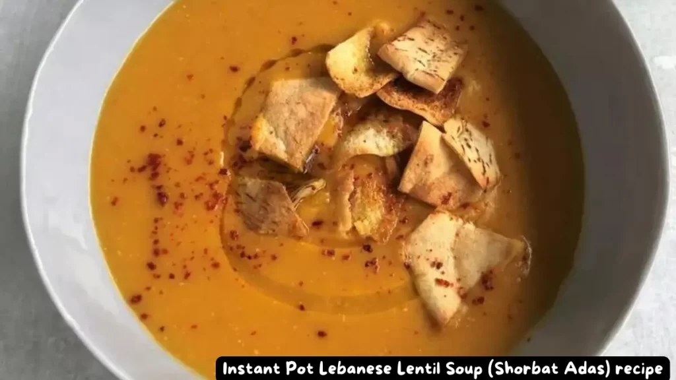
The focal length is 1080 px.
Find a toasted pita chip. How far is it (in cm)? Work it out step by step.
Pixel: (453, 260)
Edges: (414, 280), (521, 240)
Size in the image = √((521 - 414)² + (280 - 240)²) = 114 px
Physical size ≈ 3.4 cm
Distance = focal length × physical size / size in the image = 1080 × 3.4 / 114 = 32.2 cm
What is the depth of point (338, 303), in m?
0.318
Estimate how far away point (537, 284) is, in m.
0.323
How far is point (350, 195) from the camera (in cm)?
32.5
